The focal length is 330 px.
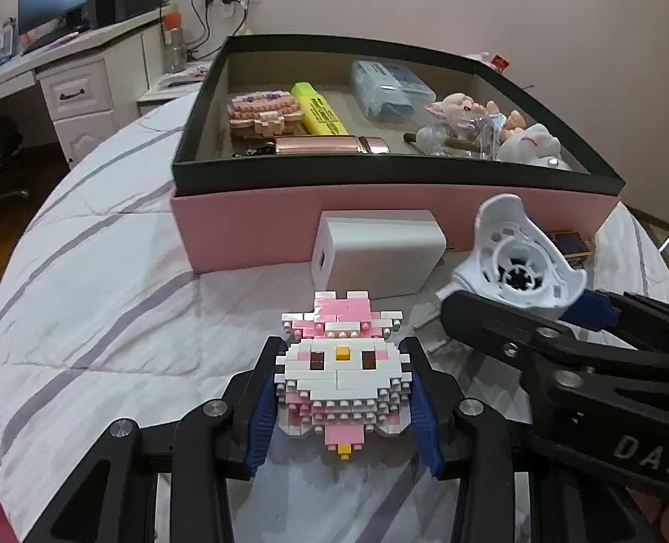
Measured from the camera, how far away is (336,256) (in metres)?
0.120

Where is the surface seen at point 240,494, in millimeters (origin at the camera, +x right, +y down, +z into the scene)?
(-32, 75, 87)

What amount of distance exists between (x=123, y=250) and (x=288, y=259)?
0.088 metres

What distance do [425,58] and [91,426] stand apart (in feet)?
1.305

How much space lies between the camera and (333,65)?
0.912 ft

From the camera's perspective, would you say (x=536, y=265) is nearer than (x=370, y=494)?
No

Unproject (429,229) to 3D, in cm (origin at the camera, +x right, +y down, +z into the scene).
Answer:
(3.9, -1.7, 13.0)

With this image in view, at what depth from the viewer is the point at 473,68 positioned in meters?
0.298

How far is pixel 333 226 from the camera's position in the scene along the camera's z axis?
0.122 metres

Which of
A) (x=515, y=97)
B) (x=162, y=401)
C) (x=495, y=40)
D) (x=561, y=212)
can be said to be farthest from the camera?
(x=495, y=40)

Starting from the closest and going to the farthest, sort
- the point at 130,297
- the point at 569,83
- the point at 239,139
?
the point at 130,297 → the point at 239,139 → the point at 569,83

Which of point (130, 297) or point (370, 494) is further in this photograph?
point (130, 297)

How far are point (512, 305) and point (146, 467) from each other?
0.128 metres

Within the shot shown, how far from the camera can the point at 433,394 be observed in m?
0.082

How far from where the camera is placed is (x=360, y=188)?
0.124m

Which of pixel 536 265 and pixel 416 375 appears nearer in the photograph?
pixel 416 375

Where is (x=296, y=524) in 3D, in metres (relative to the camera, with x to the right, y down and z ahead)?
(-0.013, 0.083, 0.083)

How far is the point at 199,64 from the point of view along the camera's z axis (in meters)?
1.040

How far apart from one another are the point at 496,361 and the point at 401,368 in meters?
0.065

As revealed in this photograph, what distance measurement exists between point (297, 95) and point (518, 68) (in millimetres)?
1441

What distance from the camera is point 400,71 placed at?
267mm

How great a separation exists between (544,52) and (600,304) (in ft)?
5.184

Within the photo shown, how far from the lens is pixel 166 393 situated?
105 millimetres
